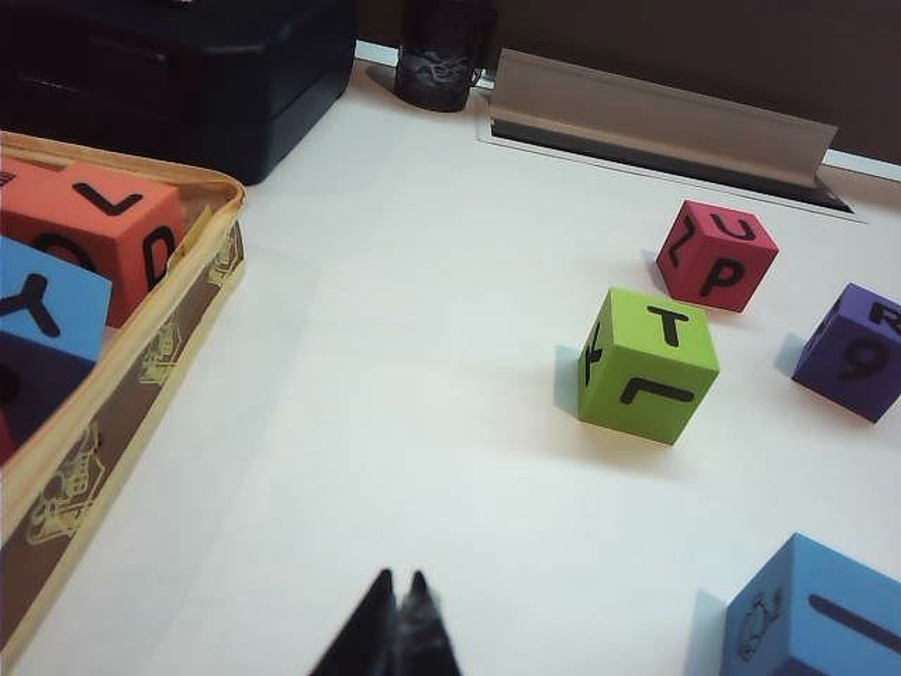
Where should a robot be, right or left of the blue block at (x=818, y=613), to push it away from the side edge of the picture it's nearest?

right

In pixel coordinates with the origin at the top-left and y increasing downward, which has the larger y value: the blue block at (x=818, y=613) or the red block at (x=718, y=252)?

the blue block

If a spotlight crossed the photo starting at the right edge, would it light the red block at (x=718, y=252) before or after lighting the centre?

before

Which of the red block at (x=718, y=252) or the lime green block at (x=649, y=366) has the larger y coordinate if y increases downward in the image?

the lime green block

A tight bounding box around the purple block at (x=849, y=362) must grow to also include the lime green block at (x=649, y=366). Which side edge has to be pushed outward, the right or left one?

left

If something is placed just left of the lime green block at (x=649, y=366) in the picture, is it on the side of the lime green block at (x=649, y=366) that faces the blue block at (x=818, y=613)?

no

